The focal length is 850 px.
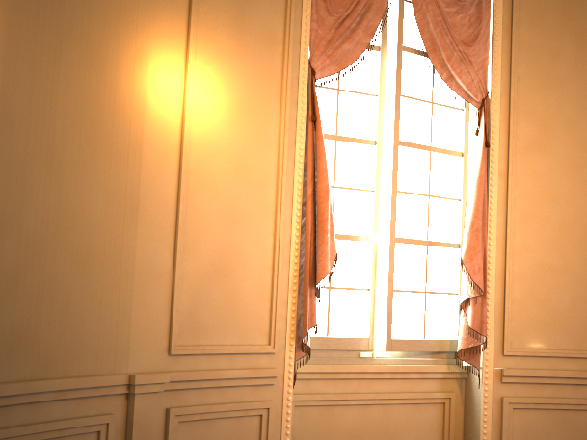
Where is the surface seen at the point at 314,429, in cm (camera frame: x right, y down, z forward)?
(13, 128, 519)

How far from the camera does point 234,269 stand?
4.68 m

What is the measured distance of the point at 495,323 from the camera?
540 centimetres

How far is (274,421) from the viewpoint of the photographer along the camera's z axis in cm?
479

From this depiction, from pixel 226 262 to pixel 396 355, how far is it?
143 centimetres

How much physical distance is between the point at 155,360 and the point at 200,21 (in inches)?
69.9

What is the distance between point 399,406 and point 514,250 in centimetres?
125

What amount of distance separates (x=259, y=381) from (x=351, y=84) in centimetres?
198

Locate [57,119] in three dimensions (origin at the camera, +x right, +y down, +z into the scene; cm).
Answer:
(-102, -44, 385)

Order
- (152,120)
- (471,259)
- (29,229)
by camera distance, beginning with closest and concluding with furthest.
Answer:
(29,229), (152,120), (471,259)

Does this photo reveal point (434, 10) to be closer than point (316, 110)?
No

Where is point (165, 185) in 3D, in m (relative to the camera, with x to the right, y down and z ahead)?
(-0.64, -0.17, 4.38)

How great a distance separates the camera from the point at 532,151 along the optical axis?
554cm

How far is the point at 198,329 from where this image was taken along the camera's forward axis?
450cm

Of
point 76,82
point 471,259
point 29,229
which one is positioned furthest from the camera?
point 471,259

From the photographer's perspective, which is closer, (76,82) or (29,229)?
(29,229)

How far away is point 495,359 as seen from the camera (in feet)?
17.7

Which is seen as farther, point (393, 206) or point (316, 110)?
point (393, 206)

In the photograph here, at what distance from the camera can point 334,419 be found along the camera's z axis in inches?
206

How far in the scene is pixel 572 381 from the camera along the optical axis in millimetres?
5387

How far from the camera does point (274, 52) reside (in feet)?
16.1

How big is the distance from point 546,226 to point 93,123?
3.01 metres

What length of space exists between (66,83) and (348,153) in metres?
2.02
